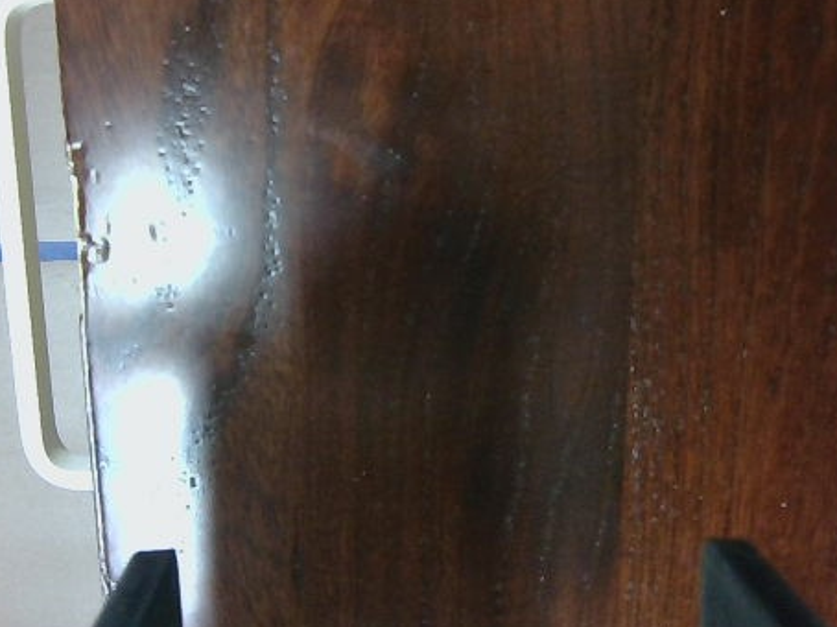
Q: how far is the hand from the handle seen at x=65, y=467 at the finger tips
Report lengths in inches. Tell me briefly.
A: 6.8 in in a straight line.
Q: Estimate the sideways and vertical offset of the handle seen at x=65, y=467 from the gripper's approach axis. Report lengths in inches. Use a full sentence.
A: The gripper should go 4.6 in to the left and 1.1 in down.
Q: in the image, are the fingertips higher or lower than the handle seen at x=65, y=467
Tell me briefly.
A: The fingertips are lower in the image.
